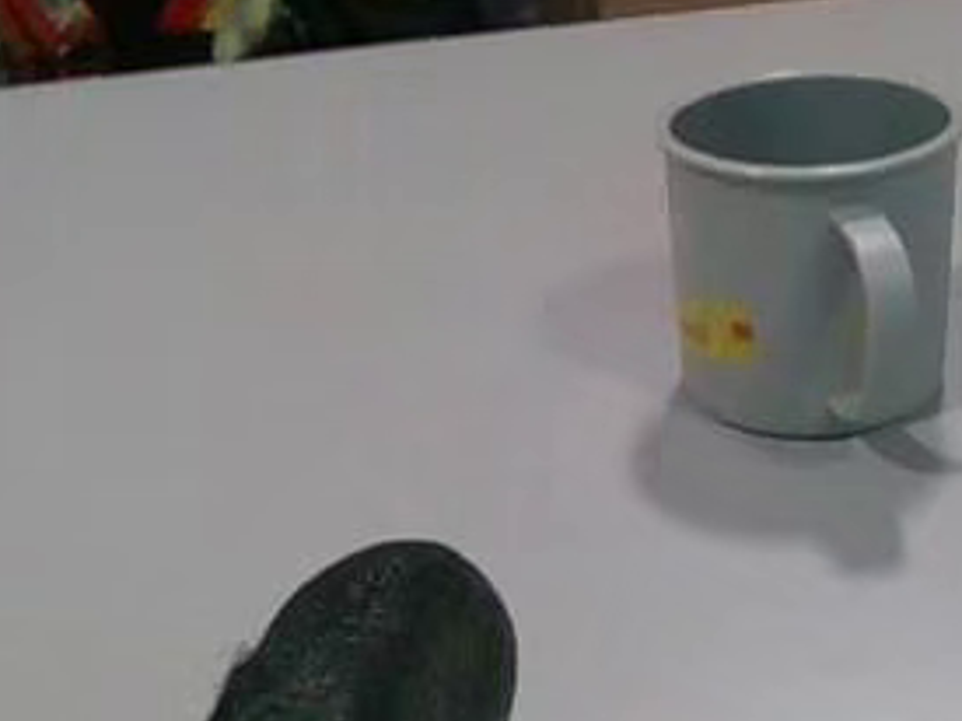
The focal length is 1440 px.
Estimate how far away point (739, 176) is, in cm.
34.7
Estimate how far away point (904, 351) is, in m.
0.361
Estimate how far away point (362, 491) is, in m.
0.390
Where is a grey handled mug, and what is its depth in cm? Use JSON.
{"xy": [813, 183], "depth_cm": 34.2}
